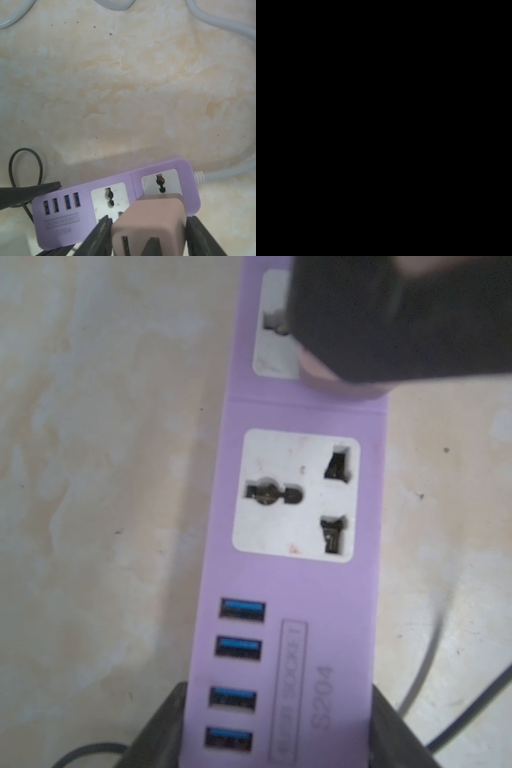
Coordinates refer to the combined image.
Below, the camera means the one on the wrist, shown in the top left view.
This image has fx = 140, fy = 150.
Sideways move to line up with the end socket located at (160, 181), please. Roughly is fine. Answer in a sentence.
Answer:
Relative to the jaws, the side-to-side position of the end socket located at (160, 181) is 1 cm to the right.
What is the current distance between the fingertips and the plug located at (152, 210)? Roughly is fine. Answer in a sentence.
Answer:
The plug located at (152, 210) sits 1 cm from the gripper's fingertips.
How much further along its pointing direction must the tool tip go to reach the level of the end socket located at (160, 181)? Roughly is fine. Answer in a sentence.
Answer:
Looking down the gripper's axis, the fingertips are behind the end socket located at (160, 181) by 3 cm.
